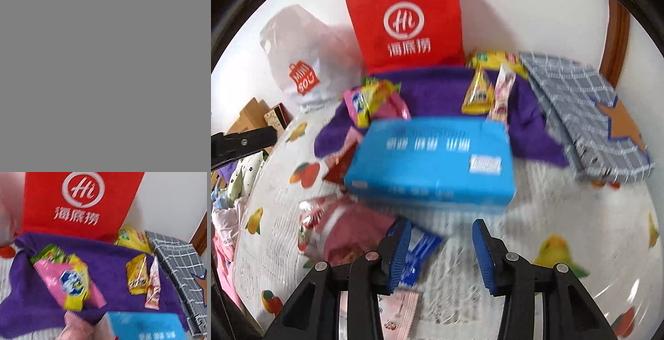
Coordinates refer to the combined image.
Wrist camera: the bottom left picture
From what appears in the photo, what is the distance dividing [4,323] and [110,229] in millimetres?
310

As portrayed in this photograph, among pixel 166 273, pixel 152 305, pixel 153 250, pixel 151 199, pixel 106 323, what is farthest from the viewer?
pixel 151 199

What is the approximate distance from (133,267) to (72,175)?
230 mm

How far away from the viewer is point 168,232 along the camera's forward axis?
0.66 m

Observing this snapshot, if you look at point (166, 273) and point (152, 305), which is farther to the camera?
point (166, 273)

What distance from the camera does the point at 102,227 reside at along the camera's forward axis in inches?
15.86

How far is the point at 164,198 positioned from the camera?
56.0 centimetres

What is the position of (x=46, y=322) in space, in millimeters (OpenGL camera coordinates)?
(-77, -91, -215)

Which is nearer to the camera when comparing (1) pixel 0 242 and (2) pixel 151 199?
(1) pixel 0 242

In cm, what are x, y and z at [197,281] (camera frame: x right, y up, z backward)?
(32.3, -5.7, -52.5)

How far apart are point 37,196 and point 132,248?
0.27m

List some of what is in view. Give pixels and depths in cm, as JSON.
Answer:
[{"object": "checked pouch", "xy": [192, 280], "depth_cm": 51.4}]

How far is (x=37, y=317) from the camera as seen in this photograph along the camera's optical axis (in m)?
0.20

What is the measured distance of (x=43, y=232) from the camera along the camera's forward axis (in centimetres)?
36.5

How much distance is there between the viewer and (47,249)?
0.28 m

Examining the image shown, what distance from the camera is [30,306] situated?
20.8cm

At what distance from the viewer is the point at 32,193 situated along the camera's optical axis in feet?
1.00

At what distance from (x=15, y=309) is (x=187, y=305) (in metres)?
0.38
